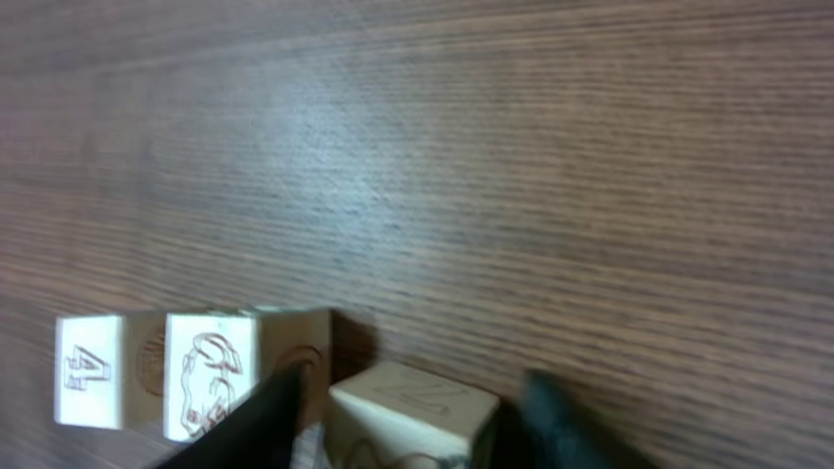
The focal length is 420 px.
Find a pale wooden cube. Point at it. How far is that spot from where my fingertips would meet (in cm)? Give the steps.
Where the fingertips would meet: at (411, 388), depth ≈ 9.5 cm
Pale wooden cube: at (409, 418), depth ≈ 7.9 cm
Forward = object depth - fingertip depth = 7.9 - 9.5 = -1.6 cm
Right of the fingertips ≈ 0.0 cm
Down from the fingertips ≈ 0.0 cm
Total distance = √(forward² + right² + down²) = √((-1.6)² + 0.0² + 0.0²) = 1.6 cm
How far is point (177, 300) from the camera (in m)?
0.146
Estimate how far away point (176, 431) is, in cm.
10.0
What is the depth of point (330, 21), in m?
0.130
